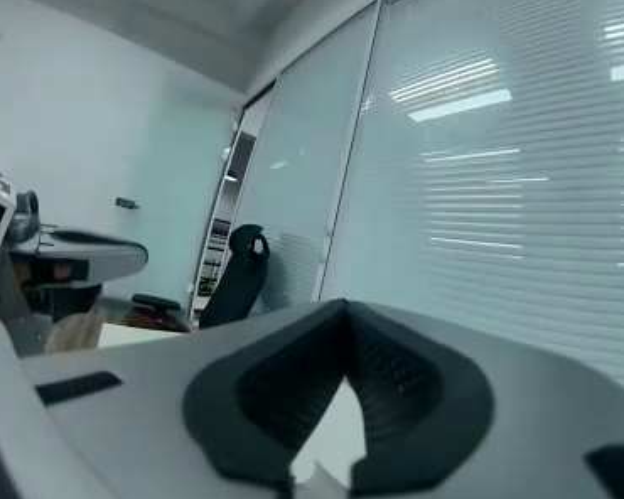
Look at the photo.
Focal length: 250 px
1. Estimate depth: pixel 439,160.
0.59 m
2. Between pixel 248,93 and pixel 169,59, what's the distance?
0.93 m
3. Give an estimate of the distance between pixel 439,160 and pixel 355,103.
0.51 m
